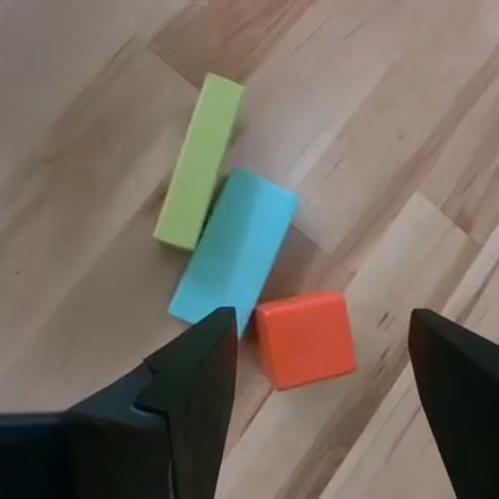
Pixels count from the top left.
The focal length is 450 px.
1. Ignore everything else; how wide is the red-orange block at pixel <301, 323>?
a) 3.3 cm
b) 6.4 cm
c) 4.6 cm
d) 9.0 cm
a) 3.3 cm
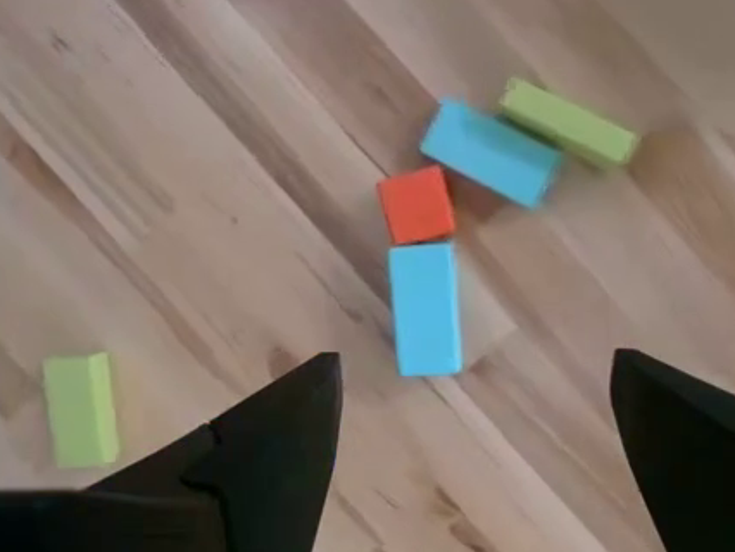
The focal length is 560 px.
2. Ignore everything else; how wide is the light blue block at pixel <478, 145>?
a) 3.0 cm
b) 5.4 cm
a) 3.0 cm
